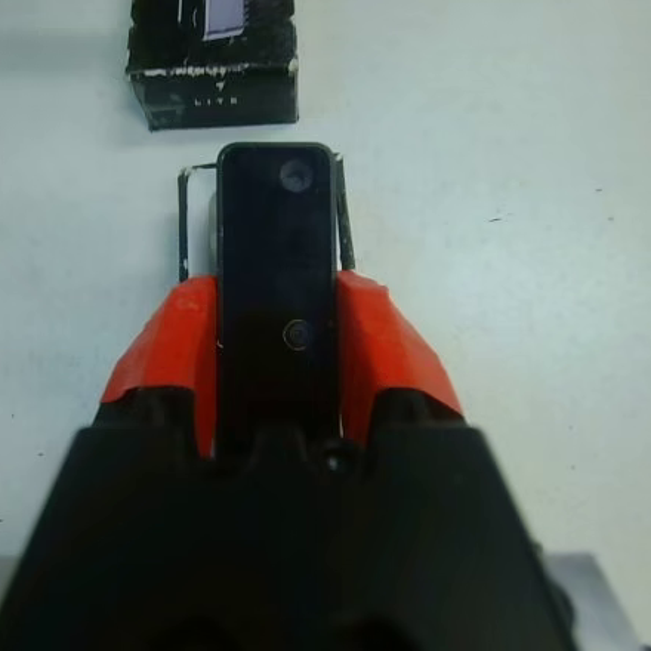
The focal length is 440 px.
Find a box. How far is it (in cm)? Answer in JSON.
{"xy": [210, 45], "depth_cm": 13.6}
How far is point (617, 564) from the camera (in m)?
0.12
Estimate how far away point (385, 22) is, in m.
0.17
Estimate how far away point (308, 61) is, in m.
0.16
